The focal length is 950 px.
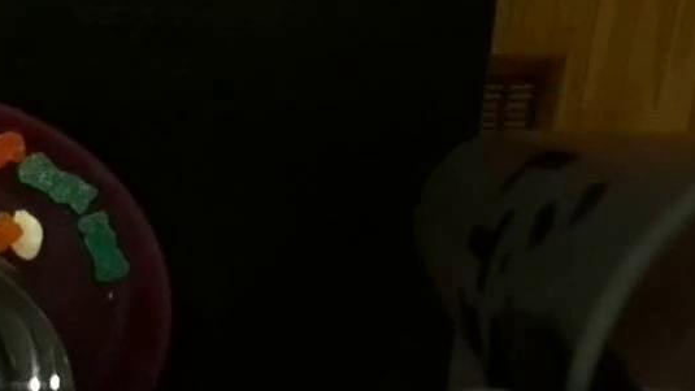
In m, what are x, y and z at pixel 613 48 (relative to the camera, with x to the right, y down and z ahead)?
(0.365, -0.199, 1.320)

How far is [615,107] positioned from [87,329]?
108.0 centimetres

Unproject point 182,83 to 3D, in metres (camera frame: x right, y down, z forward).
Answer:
(-0.065, -0.043, 0.381)

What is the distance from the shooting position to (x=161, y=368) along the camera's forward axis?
40.0cm

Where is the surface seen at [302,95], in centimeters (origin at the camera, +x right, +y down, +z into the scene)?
(-1.9, -4.1, 39.9)

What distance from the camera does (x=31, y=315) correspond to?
1.097 feet

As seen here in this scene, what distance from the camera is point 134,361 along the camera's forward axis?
402 mm

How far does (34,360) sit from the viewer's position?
344 mm

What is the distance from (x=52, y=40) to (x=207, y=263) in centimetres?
11.1

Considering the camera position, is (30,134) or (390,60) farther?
(390,60)

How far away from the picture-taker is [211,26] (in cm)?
37.7

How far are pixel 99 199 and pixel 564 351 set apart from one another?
0.27 m

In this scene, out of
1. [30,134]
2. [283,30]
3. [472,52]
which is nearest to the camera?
[30,134]

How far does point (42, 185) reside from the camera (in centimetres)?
36.7

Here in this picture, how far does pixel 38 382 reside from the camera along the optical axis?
34.4 centimetres

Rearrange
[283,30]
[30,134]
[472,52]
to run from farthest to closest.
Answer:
[472,52]
[283,30]
[30,134]

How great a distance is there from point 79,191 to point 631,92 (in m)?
1.11

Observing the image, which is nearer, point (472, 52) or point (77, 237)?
point (77, 237)

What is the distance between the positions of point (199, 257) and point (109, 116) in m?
0.07

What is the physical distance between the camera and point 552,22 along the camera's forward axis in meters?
1.27

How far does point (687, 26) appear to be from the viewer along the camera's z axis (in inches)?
53.17

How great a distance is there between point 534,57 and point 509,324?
115.8 centimetres
